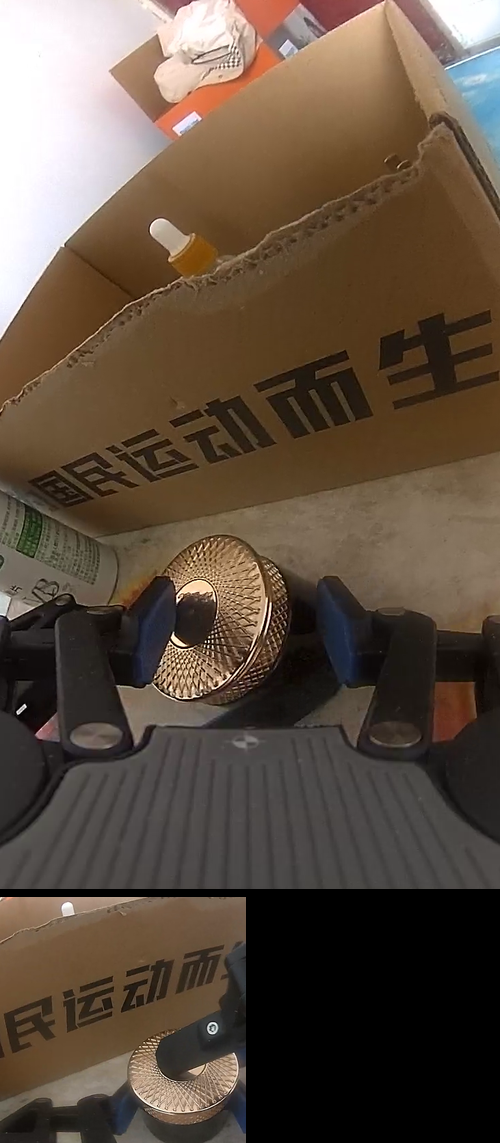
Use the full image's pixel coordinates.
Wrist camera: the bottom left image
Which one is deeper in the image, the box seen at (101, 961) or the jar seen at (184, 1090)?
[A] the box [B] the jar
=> A
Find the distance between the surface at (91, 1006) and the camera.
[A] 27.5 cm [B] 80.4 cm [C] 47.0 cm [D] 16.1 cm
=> D
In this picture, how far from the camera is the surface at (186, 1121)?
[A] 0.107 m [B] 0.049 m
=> A
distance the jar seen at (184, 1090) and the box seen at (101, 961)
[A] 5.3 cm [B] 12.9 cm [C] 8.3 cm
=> C
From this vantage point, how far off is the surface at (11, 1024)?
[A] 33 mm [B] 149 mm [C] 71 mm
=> B
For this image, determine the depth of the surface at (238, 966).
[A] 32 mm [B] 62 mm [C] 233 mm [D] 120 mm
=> B
